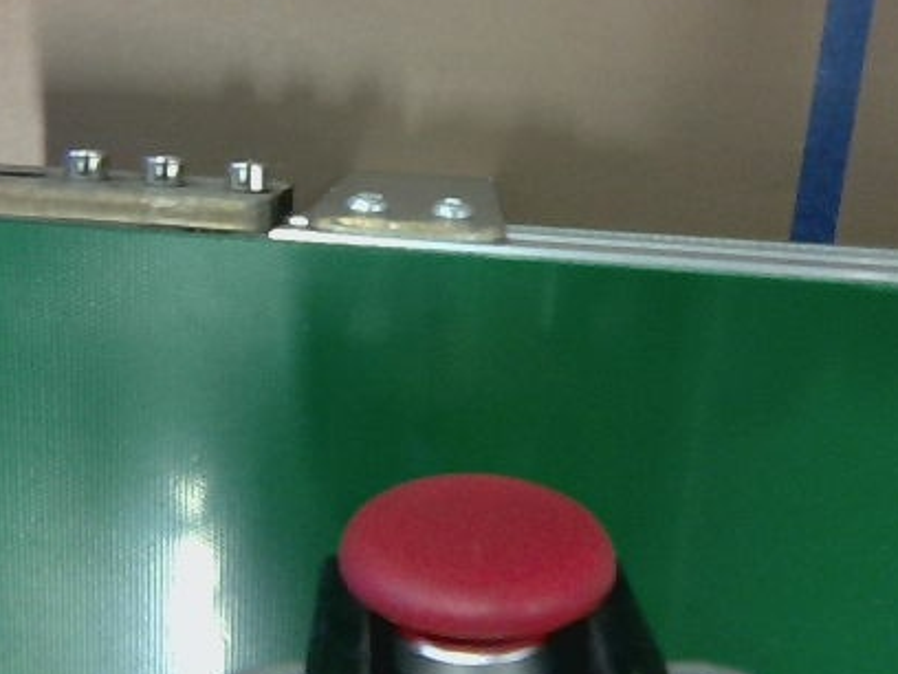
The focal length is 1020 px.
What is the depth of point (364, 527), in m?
0.15
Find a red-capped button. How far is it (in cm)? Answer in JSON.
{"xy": [480, 560], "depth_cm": 13.9}
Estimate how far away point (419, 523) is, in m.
0.15
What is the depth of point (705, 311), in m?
0.17
